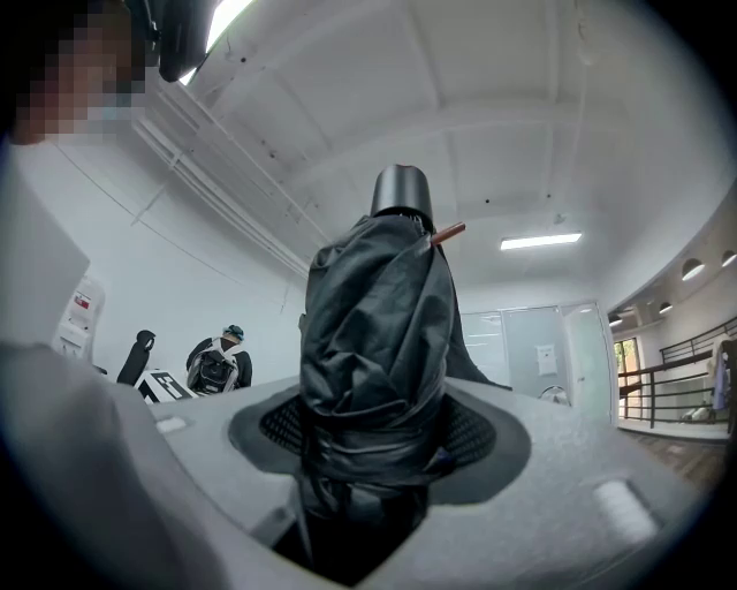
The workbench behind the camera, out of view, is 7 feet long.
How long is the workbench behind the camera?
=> 7 feet
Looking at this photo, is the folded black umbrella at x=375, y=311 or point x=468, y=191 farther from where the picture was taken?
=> Point x=468, y=191.
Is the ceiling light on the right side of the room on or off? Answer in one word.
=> On
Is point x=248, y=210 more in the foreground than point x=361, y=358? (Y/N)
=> N.
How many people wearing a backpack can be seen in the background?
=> Just one.
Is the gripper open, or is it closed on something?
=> It is closed on a dark, fabric-covered object.
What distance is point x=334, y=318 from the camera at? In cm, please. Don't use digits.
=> Eight centimetres.
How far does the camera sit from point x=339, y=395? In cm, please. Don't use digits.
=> Seven centimetres.
